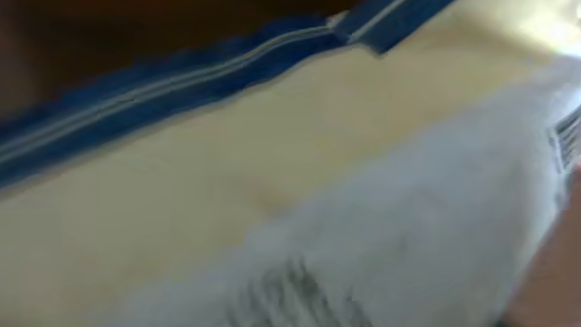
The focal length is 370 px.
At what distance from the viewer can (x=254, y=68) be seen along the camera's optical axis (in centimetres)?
9.6

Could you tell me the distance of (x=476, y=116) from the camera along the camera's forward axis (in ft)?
0.325

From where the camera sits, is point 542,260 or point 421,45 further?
point 542,260

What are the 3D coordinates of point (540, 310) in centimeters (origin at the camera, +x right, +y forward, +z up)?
(14.1, 19.7, -8.3)

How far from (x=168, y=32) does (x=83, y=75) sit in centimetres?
2.3

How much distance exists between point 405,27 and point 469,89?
25 millimetres

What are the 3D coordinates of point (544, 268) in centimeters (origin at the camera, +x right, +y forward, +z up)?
(13.4, 18.3, -5.5)

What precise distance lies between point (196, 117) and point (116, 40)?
2.7cm

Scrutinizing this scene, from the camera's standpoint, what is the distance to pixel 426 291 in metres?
0.074

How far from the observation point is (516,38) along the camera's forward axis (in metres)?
0.110

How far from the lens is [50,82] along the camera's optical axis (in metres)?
0.091

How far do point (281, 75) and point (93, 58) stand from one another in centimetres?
4.6

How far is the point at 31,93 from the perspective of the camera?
9.1 centimetres

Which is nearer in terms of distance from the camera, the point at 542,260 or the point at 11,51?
the point at 11,51

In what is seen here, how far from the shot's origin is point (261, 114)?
0.095 meters

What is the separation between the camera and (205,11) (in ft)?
0.315
